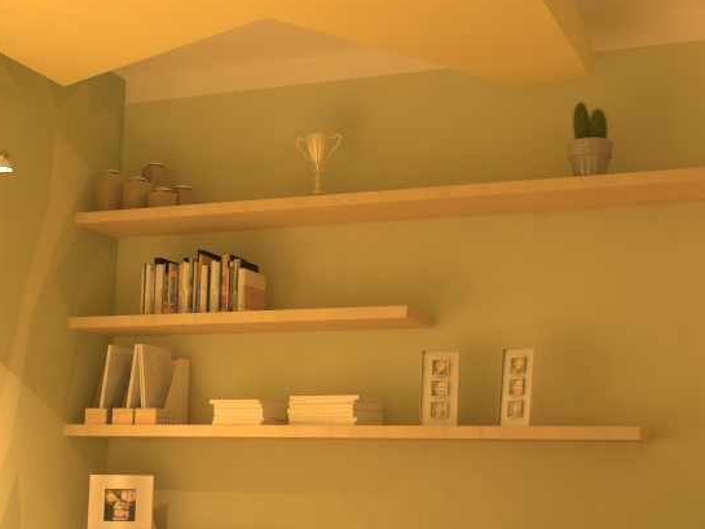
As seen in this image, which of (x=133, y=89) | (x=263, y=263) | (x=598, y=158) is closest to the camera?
(x=598, y=158)

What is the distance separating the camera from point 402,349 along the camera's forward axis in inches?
162

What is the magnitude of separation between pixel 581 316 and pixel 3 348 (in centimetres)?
198

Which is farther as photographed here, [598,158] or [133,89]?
[133,89]

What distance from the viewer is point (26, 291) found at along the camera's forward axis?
407 cm

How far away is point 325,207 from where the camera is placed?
4.02 metres

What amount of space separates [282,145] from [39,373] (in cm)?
125

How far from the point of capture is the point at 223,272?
420cm

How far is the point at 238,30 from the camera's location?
4200mm

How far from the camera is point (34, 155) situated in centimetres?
415

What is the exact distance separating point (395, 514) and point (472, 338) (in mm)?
680

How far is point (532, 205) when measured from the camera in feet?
12.9

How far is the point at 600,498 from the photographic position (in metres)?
3.79

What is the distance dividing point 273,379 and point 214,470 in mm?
415

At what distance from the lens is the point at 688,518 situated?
3678 mm

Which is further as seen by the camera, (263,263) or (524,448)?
(263,263)

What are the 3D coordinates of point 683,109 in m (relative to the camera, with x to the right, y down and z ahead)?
(1.13, -0.53, 3.92)

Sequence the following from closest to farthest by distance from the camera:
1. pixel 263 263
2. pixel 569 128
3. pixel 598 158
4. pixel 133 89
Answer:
pixel 598 158 < pixel 569 128 < pixel 263 263 < pixel 133 89

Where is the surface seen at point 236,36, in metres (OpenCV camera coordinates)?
(-0.43, -0.84, 4.26)

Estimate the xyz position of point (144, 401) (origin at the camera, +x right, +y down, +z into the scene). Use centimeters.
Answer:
(-76, 50, 417)

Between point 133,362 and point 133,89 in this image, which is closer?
point 133,362

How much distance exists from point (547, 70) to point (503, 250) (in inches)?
25.4

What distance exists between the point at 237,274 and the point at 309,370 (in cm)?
45
